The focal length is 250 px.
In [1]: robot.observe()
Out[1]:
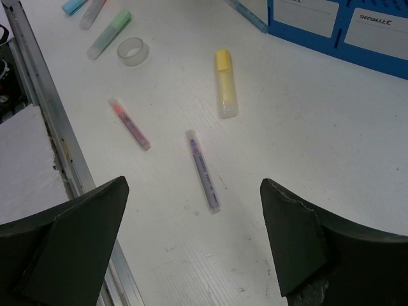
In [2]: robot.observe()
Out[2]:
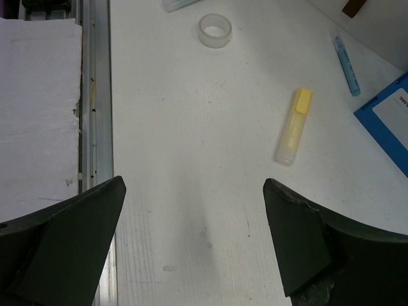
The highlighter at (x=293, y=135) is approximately 24 mm in width.
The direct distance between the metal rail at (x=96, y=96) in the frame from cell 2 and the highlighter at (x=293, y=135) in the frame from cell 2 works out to 280 mm.
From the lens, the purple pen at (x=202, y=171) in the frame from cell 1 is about 325 mm away.
